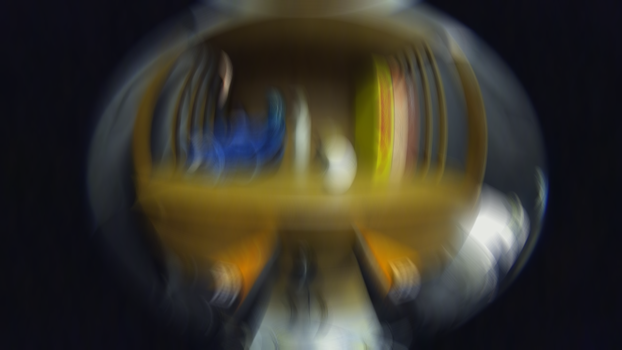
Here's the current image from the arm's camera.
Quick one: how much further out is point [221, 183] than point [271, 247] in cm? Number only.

4.3

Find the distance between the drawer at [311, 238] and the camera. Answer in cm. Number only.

14.1

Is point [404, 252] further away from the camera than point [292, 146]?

No

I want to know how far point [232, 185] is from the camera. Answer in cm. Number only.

16.5

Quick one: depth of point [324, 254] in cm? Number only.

14.8

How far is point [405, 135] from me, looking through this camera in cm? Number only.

32.1

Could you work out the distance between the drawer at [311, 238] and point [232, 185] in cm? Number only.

11.0

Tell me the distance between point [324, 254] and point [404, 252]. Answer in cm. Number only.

10.3

